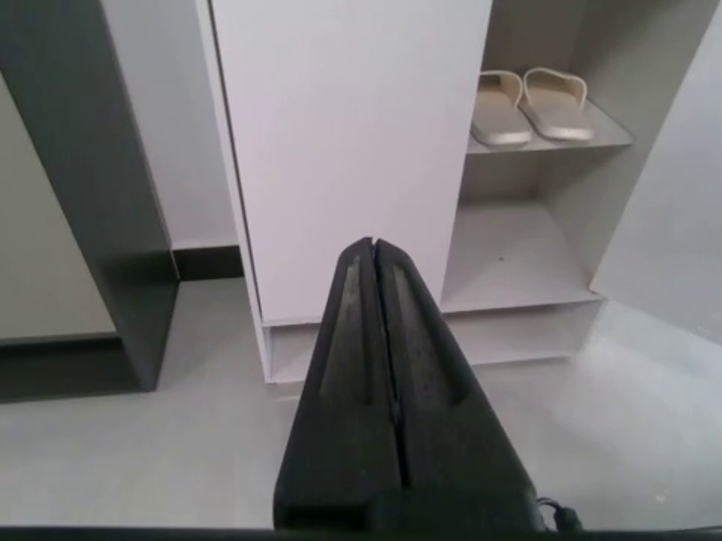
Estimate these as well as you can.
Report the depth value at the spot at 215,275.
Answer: Maybe 92.1 cm.
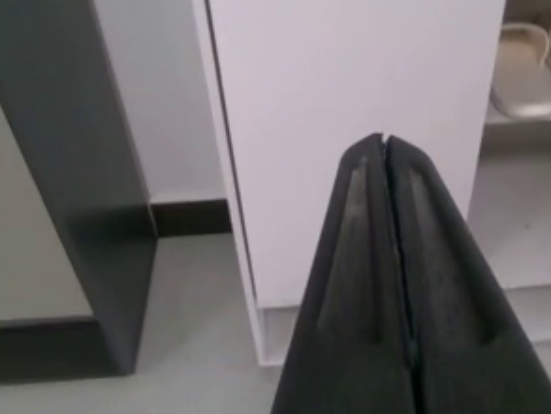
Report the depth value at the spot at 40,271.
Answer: Maybe 69.3 cm.
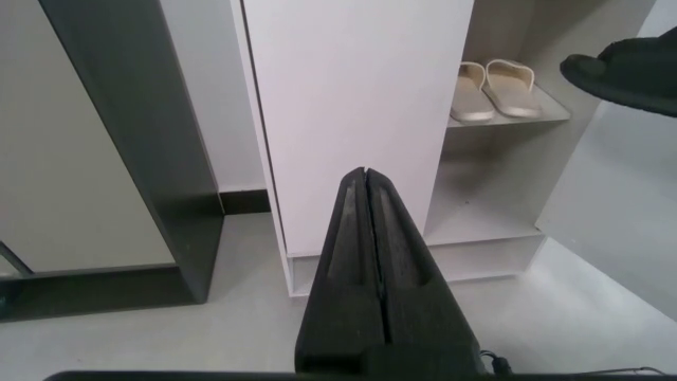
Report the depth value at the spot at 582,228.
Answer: Maybe 58.4 cm.
